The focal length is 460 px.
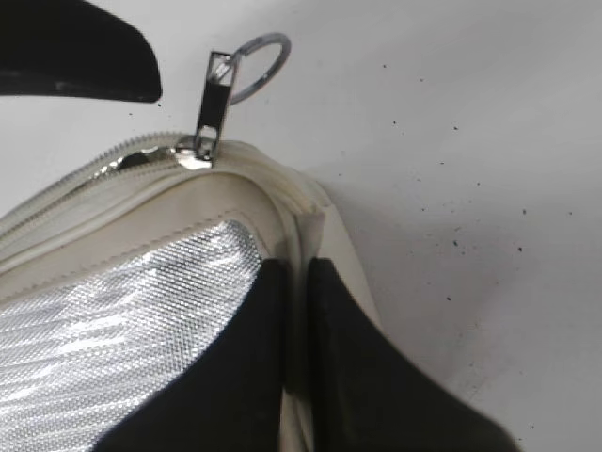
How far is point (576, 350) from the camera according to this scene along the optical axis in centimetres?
19.6

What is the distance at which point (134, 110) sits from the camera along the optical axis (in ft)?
0.823

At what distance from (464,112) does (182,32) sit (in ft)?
0.490

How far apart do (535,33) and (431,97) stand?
50 mm

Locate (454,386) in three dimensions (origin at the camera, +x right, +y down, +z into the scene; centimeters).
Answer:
(6.8, 7.9, 20.7)

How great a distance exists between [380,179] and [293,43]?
8.0 centimetres

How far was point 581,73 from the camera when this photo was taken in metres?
0.197

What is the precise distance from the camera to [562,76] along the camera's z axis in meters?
0.199

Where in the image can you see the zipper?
(202, 152)

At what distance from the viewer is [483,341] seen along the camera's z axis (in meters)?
0.205

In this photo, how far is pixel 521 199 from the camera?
20.2 cm

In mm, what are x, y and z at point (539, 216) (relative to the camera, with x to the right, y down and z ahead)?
(102, 3, 200)

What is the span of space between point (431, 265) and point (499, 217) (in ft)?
0.118

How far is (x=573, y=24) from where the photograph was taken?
0.649 ft

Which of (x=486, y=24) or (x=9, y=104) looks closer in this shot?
(x=486, y=24)

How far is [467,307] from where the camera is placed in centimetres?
20.7
